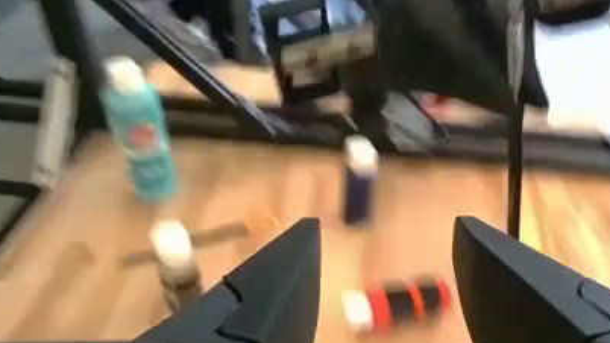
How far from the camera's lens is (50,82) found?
0.62m

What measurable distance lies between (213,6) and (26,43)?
1.49 metres

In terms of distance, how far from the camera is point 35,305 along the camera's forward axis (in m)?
0.48

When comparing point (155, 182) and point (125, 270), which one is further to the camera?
point (155, 182)

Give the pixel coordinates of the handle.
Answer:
(513,149)

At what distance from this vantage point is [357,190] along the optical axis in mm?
518

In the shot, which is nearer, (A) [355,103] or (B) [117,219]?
(B) [117,219]

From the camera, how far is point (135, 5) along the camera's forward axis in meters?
0.57

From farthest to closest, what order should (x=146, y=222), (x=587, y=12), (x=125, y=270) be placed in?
(x=146, y=222)
(x=125, y=270)
(x=587, y=12)

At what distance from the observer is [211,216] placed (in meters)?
0.57

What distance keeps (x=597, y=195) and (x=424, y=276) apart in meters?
0.27

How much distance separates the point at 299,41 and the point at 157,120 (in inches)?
12.39

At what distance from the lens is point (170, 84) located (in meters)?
0.76

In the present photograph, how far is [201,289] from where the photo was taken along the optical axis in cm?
45.2

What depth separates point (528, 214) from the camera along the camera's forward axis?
0.56m

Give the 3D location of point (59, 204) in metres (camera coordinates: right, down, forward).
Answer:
(-0.274, 0.036, 0.585)

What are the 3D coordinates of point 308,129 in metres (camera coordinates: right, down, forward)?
(0.007, -0.055, 0.649)

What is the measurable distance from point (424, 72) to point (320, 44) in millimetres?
55
